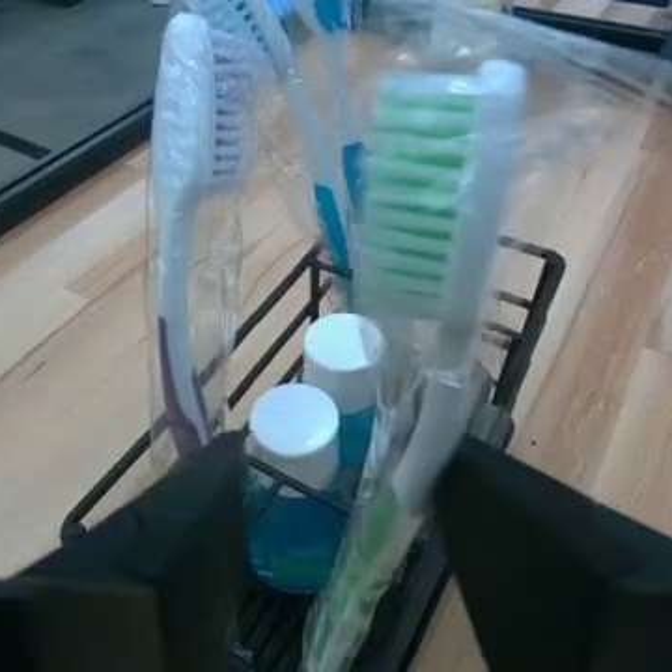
Along the gripper's own axes, the wrapped green toothbrush at pixel <424, 280> is offset from the fingertips by 1cm right, 3cm up and 1cm back.
